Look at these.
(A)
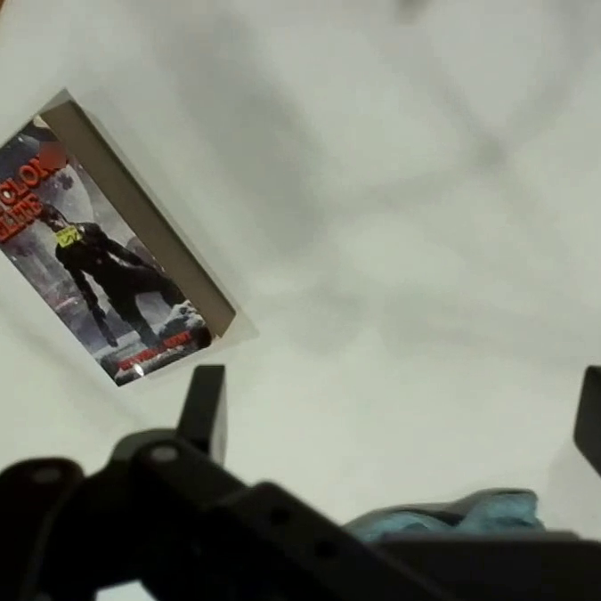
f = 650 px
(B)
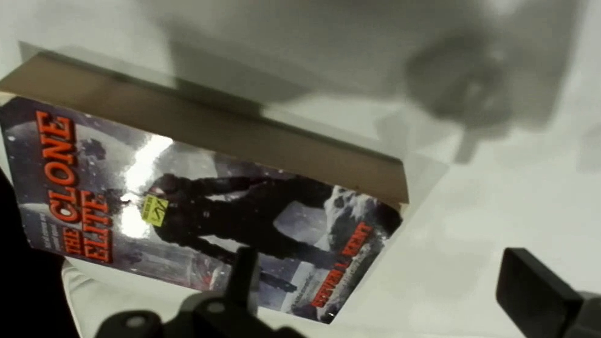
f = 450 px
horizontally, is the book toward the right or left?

Left.

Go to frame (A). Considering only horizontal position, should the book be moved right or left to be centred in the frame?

Right.

